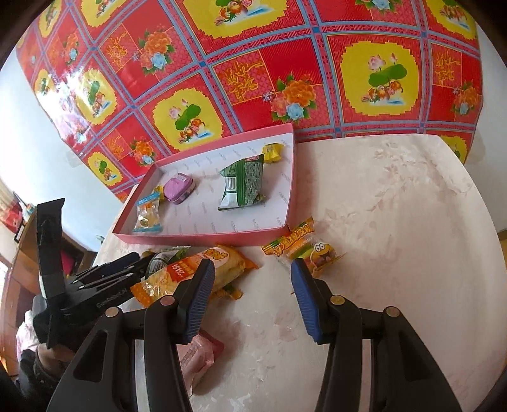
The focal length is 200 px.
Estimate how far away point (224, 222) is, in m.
0.218
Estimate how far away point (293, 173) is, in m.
0.196
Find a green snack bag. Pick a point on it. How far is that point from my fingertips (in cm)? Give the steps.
Where the fingertips would meet: at (256, 266), depth: about 12.9 cm
Green snack bag: at (243, 175), depth: about 19.9 cm
Ahead = object depth - fingertip depth = 19.9 - 12.9 = 7.0 cm
Right of the fingertips: about -1.2 cm
Down from the fingertips: about -7.5 cm
Straight-line distance = sqrt(ahead^2 + right^2 + down^2) = sqrt(7.0^2 + (-1.2)^2 + (-7.5)^2) = 10.3 cm
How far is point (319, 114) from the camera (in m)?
0.231
